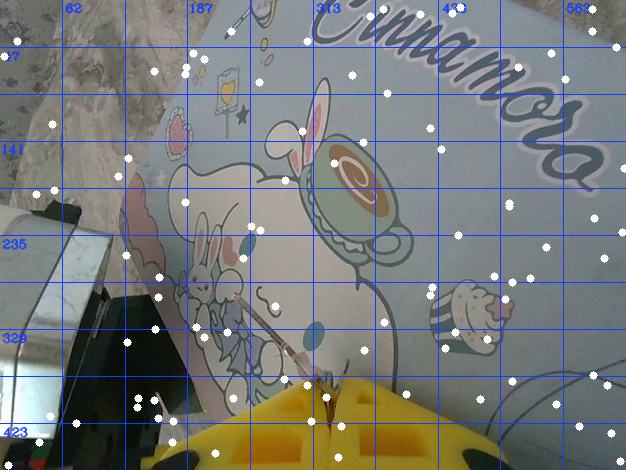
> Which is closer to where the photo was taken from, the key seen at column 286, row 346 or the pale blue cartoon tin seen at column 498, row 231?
pale blue cartoon tin
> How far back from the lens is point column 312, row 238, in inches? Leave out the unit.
4.4
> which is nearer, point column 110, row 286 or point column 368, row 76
point column 368, row 76
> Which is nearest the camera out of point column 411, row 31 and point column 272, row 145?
point column 411, row 31
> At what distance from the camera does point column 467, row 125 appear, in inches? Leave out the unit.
3.5
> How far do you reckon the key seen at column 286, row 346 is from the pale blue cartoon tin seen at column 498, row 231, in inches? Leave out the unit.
2.4
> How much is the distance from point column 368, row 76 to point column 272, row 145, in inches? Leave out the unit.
1.4
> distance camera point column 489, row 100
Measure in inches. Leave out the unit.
3.5
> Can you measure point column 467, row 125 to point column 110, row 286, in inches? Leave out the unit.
12.1
